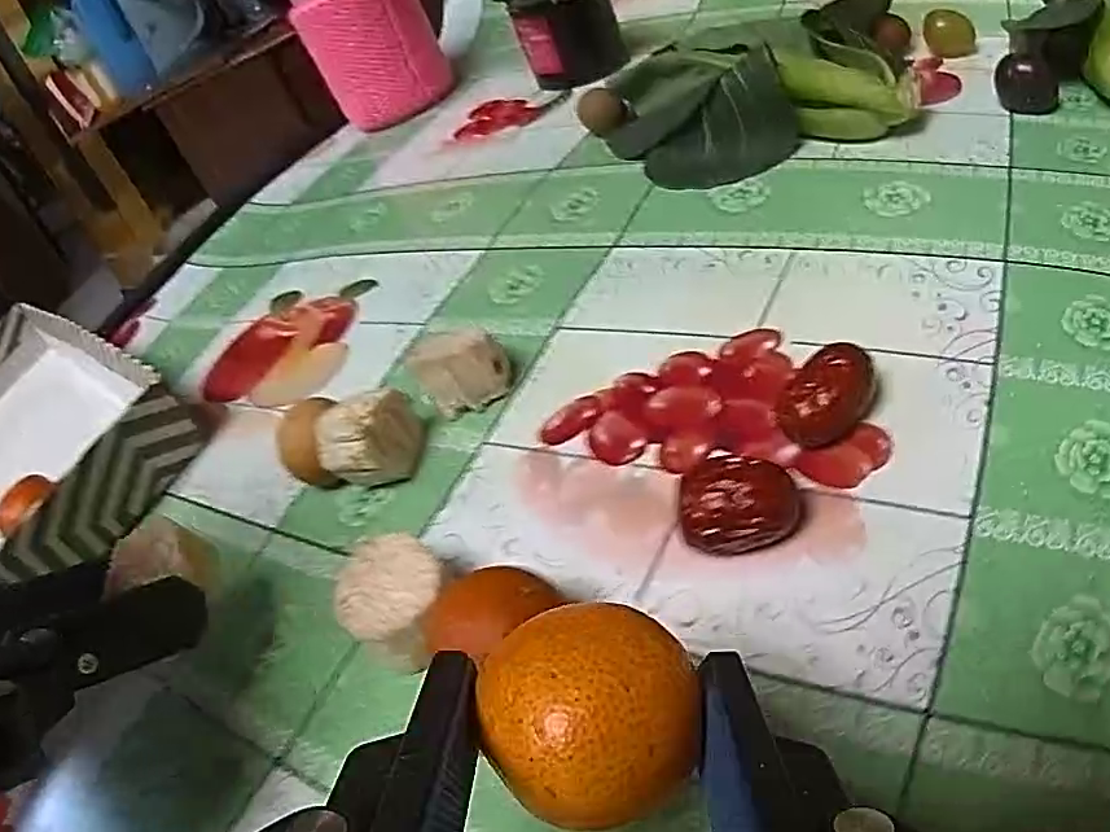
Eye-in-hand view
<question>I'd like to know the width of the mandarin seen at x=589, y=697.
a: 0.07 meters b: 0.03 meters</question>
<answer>b: 0.03 meters</answer>
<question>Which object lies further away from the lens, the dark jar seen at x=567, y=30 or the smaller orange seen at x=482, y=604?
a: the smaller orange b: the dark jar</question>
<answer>b: the dark jar</answer>
